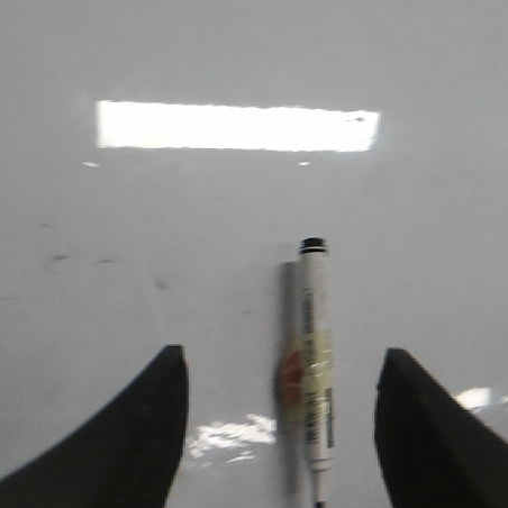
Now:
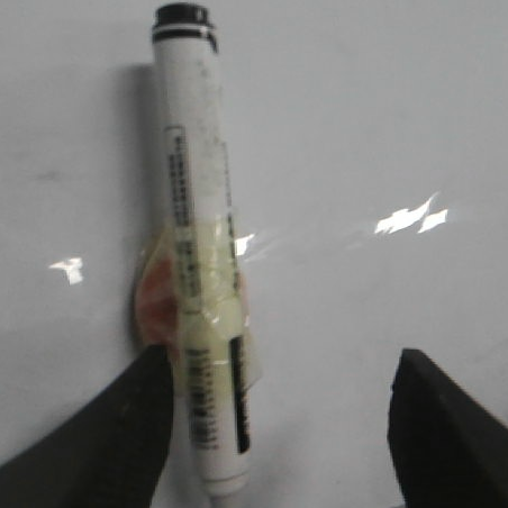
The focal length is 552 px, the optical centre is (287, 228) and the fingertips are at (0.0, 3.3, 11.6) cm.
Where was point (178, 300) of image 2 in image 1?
[302, 370]
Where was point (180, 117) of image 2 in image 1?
[311, 284]
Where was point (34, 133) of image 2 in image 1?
[243, 292]
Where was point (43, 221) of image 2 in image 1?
[241, 332]
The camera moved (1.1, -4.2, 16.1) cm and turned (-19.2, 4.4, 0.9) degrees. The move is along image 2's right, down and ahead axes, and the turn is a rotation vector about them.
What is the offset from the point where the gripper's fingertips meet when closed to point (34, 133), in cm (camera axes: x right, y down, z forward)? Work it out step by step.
Match in image 1: (243, 292)
Lens distortion: small
Corrected for the turn = (243, 292) rotated by (19.2, -4.4, -0.9) degrees = (198, 105)
Shift in x = 198 − 34 = 164 px
Pixels from centre = 198 − 287 = -89 px
Depth = (focal length × move right − pixels from centre × move ahead) ÷ shift = (552 × 1.1 − (-89) × 16.1) ÷ 164 = (607.2 − (-1432.9)) ÷ 164 = 2040.1 ÷ 164 = 12.4 cm
Right of the camera = (x − centre x) × depth ÷ focal length = (34 − 287) × 12.4 ÷ 552 = -5.7 cm
Down from the camera = (y − centre y) × depth ÷ focal length = (133 − 228) × 12.4 ÷ 552 = -2.1 cm
Offset = (right, down, depth) − fingertips = (-5.7, -2.1, 12.4) − (0.0, 3.3, 11.6) = (-5.7, -5.4, 0.8) cm
Would closing now pinch that exact spot? no
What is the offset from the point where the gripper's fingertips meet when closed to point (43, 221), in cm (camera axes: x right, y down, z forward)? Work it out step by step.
Match in image 1: (241, 332)
Lens distortion: small
Corrected for the turn = (241, 332) rotated by (19.2, -4.4, -0.9) degrees = (198, 146)
Shift in x = 198 − 43 = 155 px
Pixels from centre = 198 − 287 = -89 px
Depth = (focal length × move right − pixels from centre × move ahead) ÷ shift = (552 × 1.1 − (-89) × 16.1) ÷ 155 = (607.2 − (-1432.9)) ÷ 155 = 2040.1 ÷ 155 = 13.2 cm
Right of the camera = (x − centre x) × depth ÷ focal length = (43 − 287) × 13.2 ÷ 552 = -5.8 cm
Down from the camera = (y − centre y) × depth ÷ focal length = (221 − 228) × 13.2 ÷ 552 = -0.2 cm
Offset = (right, down, depth) − fingertips = (-5.8, -0.2, 13.2) − (0.0, 3.3, 11.6) = (-5.8, -3.5, 1.6) cm
Would closing now pinch that exact spot? no
